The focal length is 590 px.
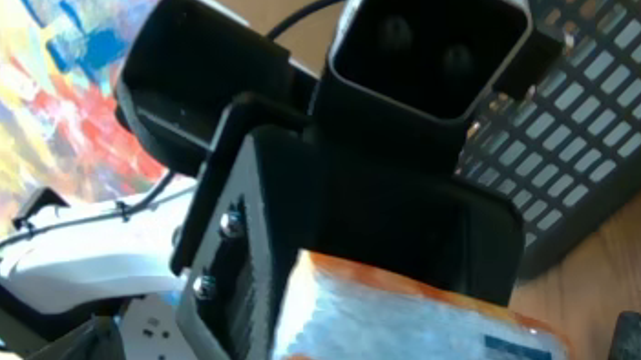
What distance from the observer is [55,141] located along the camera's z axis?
46.19 inches

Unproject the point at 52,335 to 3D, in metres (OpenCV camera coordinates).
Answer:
(-0.191, 0.111, 0.442)

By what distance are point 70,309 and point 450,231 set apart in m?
0.337

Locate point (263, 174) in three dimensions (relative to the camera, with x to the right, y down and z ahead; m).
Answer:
(-0.014, -0.002, 0.152)

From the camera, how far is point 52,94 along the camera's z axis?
110.8 cm

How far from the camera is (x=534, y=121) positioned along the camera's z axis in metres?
0.532

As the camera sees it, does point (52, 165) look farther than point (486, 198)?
Yes

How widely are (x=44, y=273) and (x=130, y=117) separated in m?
0.196

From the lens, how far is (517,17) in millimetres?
143

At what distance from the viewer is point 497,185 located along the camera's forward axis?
0.574 m

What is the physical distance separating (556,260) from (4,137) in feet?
3.448

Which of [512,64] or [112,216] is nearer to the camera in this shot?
[512,64]

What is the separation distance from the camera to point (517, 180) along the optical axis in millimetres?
569

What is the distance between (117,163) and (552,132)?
0.883m

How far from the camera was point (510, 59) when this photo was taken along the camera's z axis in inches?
5.94

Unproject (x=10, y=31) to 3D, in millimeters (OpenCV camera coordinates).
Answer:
(-534, -257, 1040)

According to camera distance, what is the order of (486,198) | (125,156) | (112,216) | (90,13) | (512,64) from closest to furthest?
(512,64) → (486,198) → (112,216) → (90,13) → (125,156)

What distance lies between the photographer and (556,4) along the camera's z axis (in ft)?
1.530

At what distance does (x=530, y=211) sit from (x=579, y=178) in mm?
58

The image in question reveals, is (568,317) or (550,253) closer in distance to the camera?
(568,317)

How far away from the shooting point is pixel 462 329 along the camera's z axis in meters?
0.097

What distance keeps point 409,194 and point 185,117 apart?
11.4cm

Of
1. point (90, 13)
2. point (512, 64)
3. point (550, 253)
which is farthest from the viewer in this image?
point (90, 13)
